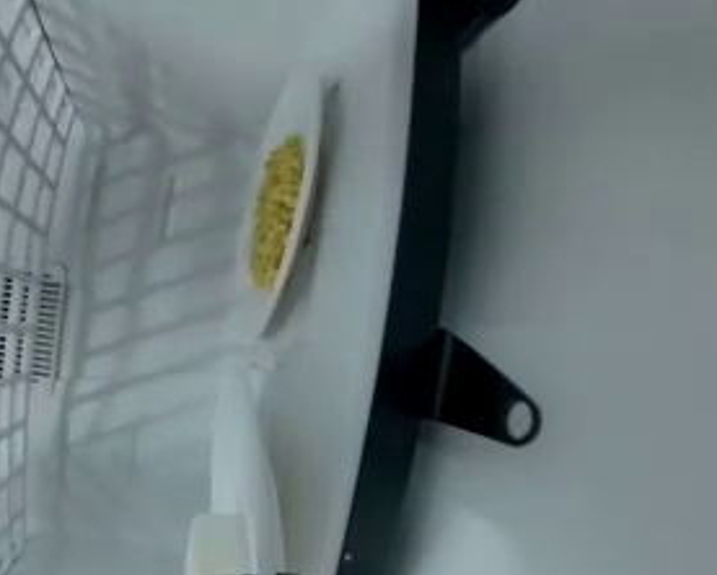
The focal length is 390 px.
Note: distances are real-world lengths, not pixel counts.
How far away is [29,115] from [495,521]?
0.310m

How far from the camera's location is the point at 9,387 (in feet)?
0.604

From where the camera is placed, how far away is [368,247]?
135 mm

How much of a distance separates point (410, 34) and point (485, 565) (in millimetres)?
197

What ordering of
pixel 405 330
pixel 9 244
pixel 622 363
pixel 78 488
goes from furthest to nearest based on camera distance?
pixel 78 488
pixel 9 244
pixel 405 330
pixel 622 363

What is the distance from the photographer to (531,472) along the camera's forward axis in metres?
0.117

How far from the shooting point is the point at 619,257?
4.47 inches

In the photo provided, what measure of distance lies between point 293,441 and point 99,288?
0.222m

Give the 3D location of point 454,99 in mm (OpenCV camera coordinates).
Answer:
(37, -72, 151)

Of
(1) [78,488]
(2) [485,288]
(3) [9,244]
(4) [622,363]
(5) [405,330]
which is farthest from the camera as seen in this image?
(1) [78,488]

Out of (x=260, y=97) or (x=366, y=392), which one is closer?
(x=366, y=392)

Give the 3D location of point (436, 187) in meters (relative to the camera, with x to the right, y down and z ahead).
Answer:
(0.027, -0.035, 0.142)

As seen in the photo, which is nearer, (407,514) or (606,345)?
(606,345)

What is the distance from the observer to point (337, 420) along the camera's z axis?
0.412 feet

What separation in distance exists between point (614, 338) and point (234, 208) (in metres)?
0.282

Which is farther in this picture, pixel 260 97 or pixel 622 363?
pixel 260 97

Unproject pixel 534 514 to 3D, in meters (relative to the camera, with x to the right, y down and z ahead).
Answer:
(0.060, 0.069, 0.111)

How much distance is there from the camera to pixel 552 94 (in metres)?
0.148

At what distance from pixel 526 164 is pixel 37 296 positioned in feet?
0.991

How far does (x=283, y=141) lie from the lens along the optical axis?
0.713ft

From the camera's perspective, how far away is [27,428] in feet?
0.682

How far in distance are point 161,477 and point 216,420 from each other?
0.227 feet

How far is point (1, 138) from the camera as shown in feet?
0.521
